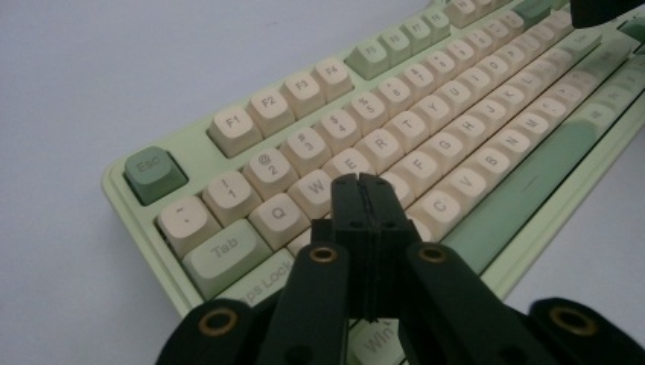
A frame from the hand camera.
The distance between the lens and the surface at (469, 192) is 13.7 centimetres.
Between the surface at (431, 314) and the surface at (114, 75), the lens is nearest to the surface at (431, 314).
The distance between the lens and the surface at (0, 108) is 19.1 centimetres.
The depth offset of the surface at (636, 206) relative to the surface at (405, 259) is 10.4 centimetres.
By my estimate, the surface at (110, 234) is 15.0 centimetres from the camera.
The actual distance between the surface at (114, 75) and the surface at (431, 314) is close to 23.7 centimetres.
